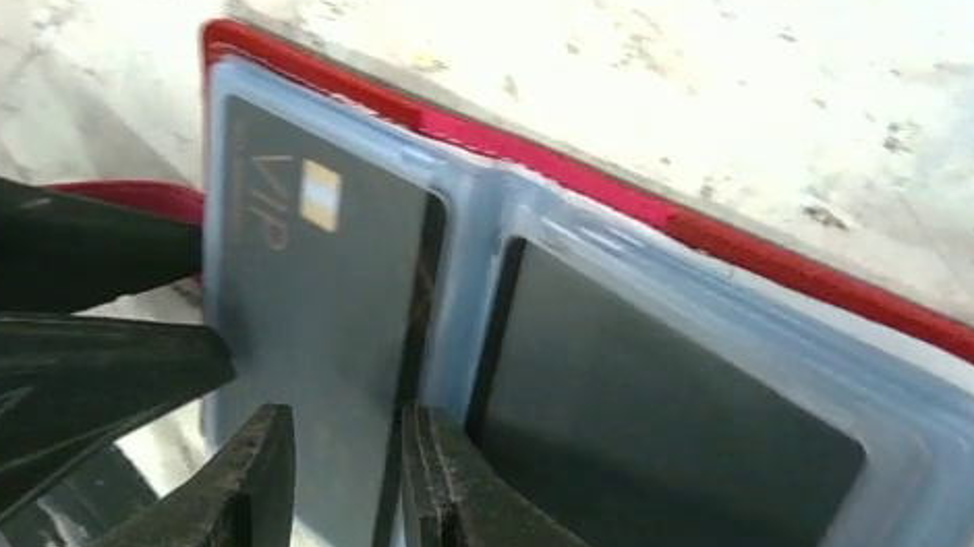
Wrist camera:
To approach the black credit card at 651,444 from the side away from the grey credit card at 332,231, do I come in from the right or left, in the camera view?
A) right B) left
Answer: A)
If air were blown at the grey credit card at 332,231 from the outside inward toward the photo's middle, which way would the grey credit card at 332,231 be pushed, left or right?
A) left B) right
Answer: B)
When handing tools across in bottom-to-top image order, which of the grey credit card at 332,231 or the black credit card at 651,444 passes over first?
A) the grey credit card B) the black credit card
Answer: B)
